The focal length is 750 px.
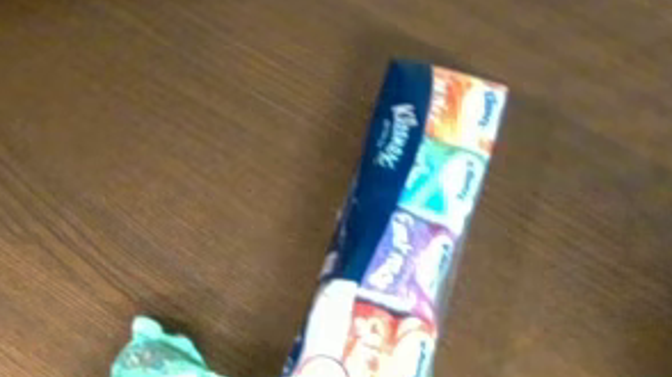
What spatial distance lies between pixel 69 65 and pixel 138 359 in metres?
0.23

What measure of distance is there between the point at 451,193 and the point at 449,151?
0.03 metres

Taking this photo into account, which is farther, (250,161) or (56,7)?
(56,7)

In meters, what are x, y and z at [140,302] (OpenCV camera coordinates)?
(-0.118, 0.069, 0.438)

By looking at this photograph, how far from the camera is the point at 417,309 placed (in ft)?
1.28

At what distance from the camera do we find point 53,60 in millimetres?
505

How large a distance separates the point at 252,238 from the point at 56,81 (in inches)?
7.13

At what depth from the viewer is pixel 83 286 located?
1.437 ft

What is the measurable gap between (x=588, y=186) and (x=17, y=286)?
36.8 centimetres

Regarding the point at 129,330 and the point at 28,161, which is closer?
the point at 129,330

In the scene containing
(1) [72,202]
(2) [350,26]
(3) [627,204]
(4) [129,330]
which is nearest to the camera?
(4) [129,330]

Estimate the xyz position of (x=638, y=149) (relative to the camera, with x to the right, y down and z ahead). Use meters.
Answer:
(0.200, -0.026, 0.519)

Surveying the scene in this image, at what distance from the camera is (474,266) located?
1.545 feet

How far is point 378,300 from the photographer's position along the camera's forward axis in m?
0.39

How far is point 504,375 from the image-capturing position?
1.453 ft

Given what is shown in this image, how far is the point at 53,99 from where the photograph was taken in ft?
1.61

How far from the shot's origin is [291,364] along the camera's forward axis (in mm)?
384

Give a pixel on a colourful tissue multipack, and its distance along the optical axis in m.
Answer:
[385,314], 0.387 m
